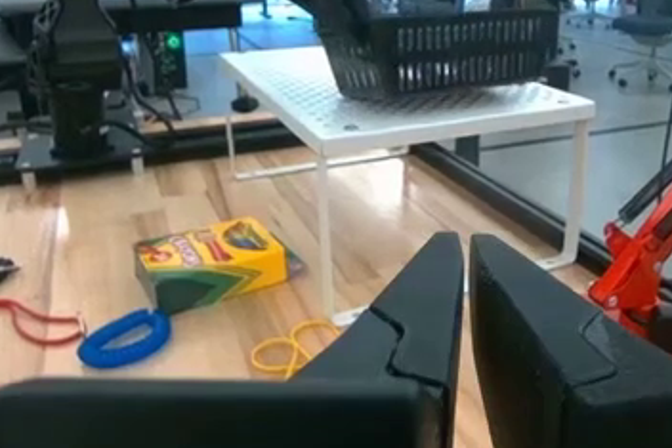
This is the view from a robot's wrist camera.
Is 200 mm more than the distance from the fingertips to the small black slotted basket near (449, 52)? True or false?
false
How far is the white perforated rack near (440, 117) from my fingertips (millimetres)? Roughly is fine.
312 mm
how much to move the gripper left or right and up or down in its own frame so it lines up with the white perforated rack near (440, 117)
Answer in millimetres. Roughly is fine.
right: 4 mm, down: 68 mm
